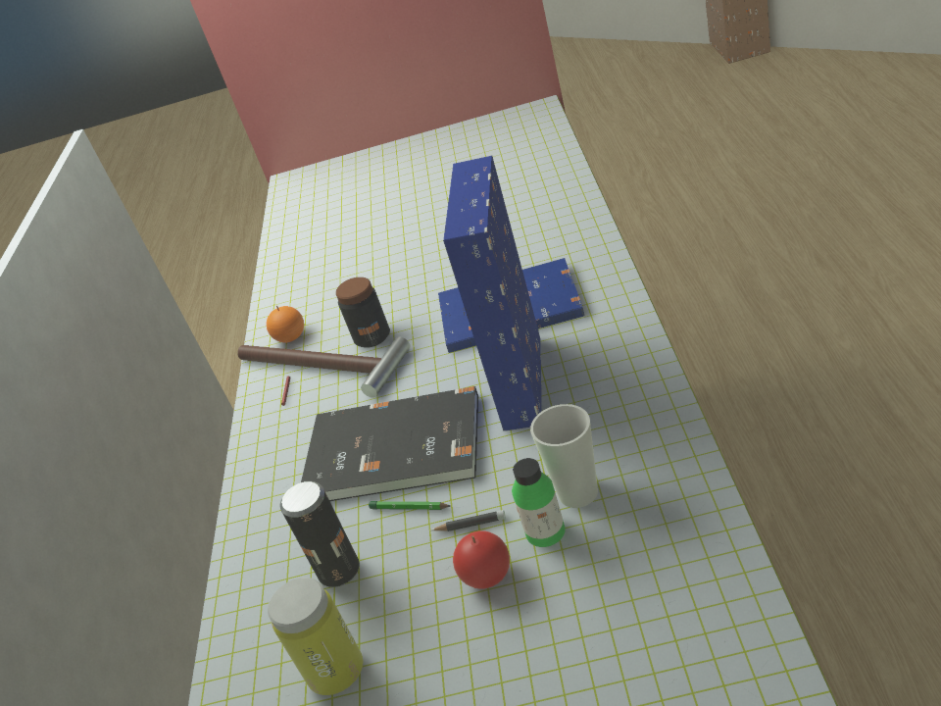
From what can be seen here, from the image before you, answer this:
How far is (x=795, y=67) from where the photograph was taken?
3.97 m

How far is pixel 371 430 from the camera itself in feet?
4.35

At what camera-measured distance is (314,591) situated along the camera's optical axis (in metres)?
0.98

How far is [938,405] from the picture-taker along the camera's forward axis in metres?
2.35

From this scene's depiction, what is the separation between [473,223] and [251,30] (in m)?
1.07

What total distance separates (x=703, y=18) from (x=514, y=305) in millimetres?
3560

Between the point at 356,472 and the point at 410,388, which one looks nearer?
the point at 356,472

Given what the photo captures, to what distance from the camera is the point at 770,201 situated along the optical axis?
3239mm

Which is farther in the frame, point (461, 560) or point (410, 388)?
point (410, 388)

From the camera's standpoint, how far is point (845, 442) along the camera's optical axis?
7.665 feet

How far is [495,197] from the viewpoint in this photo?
1.21 m

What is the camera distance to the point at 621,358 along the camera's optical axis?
1344 millimetres

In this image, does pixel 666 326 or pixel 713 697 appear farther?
pixel 666 326

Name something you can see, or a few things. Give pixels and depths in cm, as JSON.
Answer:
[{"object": "box", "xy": [494, 290], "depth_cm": 114.6}, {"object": "hammer", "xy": [335, 362], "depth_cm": 147.4}]

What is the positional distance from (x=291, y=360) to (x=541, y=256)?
44.4 cm

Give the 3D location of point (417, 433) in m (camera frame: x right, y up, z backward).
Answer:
(-0.072, -0.109, -1.298)

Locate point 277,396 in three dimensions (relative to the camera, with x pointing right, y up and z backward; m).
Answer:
(-0.296, -0.067, -1.479)

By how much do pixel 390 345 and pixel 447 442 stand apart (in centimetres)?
25.4
